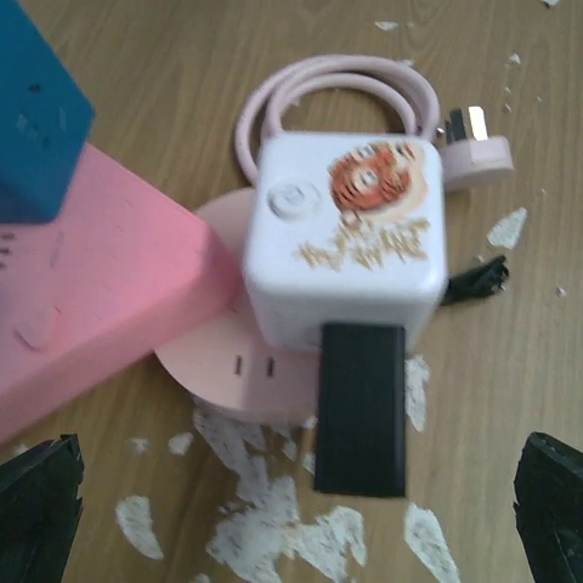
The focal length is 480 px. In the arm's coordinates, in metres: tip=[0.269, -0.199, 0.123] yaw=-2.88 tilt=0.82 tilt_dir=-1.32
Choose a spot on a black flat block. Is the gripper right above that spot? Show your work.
Black flat block: at (360, 407)
Spot straight below the gripper: (295, 475)
Gap right in the picture ≈ 0.018 m
Gap up in the picture ≈ 0.017 m
Picture right, in the arm's axes = (cos(yaw), sin(yaw)) = (cos(-2.88), sin(-2.88)) = (-0.966, -0.259)
Picture up, in the arm's axes = (-sin(yaw), cos(yaw)) = (0.259, -0.966)
Move = gap right × picture right + gap up × picture up = 0.018 × (-0.966, -0.259) + 0.017 × (0.259, -0.966) = (-0.013, -0.021) m
New position = tip + move = (0.269, -0.199) + (-0.013, -0.021) = (0.256, -0.220) m
Length of the move = √((-0.013)² + (-0.021)²) = 0.025 m
Lined up (within 0.02 m)? 0.025 ≥ 0.02, so no
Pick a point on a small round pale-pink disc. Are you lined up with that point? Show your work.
Small round pale-pink disc: at (222, 377)
Spot straight below the gripper: (295, 475)
Gap right in the picture ≈ -0.028 m
Gap up in the picture ≈ 0.035 m
Picture right, in the arm's axes = (cos(yaw), sin(yaw)) = (cos(-2.88), sin(-2.88)) = (-0.966, -0.259)
Picture up, in the arm's axes = (-sin(yaw), cos(yaw)) = (0.259, -0.966)
Move = gap right × picture right + gap up × picture up = -0.028 × (-0.966, -0.259) + 0.035 × (0.259, -0.966) = (0.036, -0.027) m
New position = tip + move = (0.269, -0.199) + (0.036, -0.027) = (0.305, -0.226) m
Length of the move = √(0.036² + (-0.027)²) = 0.045 m
Lined up (within 0.02 m)? 0.045 ≥ 0.02, so no
